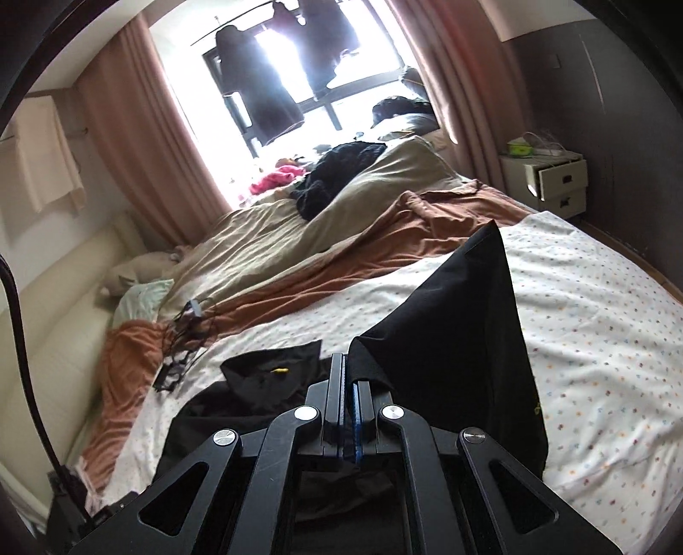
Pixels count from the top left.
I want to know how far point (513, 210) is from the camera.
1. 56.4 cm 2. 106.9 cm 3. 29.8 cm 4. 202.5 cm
1.
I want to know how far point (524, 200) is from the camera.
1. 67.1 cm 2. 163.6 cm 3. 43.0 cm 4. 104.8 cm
4.
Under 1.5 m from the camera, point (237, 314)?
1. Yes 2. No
1.
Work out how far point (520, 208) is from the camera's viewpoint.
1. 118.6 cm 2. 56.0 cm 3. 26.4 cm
2.
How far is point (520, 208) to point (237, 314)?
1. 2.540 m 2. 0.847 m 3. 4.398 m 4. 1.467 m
2.
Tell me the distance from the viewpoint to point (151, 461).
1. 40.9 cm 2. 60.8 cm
1.
